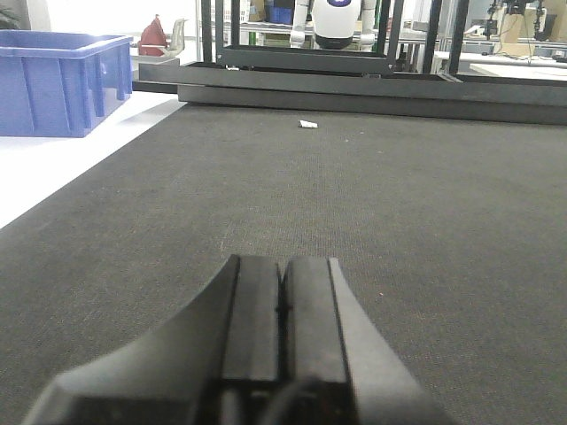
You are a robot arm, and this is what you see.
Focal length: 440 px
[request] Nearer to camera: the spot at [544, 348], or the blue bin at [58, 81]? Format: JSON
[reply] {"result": "spot at [544, 348]"}
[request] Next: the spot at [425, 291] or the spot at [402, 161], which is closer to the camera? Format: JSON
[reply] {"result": "spot at [425, 291]"}
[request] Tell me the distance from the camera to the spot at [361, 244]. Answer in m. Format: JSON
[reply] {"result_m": 0.43}
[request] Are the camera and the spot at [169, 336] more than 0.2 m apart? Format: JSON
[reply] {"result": false}
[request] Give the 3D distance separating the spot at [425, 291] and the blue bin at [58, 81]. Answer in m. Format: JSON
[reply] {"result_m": 0.71}
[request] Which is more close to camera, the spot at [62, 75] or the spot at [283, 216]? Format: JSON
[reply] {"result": "spot at [283, 216]"}
